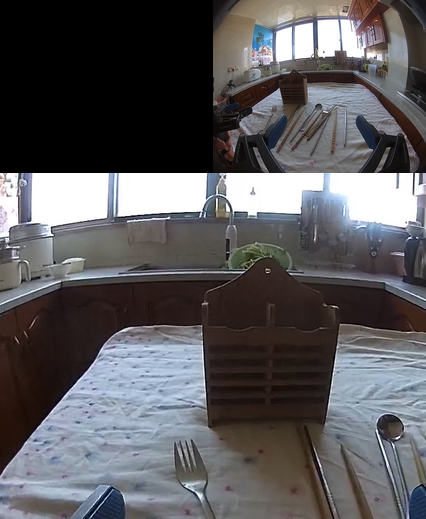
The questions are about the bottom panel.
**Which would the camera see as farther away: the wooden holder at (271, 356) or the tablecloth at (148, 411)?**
tablecloth

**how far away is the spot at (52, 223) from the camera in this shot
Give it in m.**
2.10

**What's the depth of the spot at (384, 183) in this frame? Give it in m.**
1.80

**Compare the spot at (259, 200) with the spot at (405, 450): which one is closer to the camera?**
spot at (405, 450)

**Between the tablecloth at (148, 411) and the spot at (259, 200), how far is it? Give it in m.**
1.83

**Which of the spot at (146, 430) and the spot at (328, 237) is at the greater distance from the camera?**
spot at (328, 237)

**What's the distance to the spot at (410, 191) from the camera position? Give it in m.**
1.49

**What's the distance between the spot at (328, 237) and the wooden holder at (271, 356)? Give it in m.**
1.48

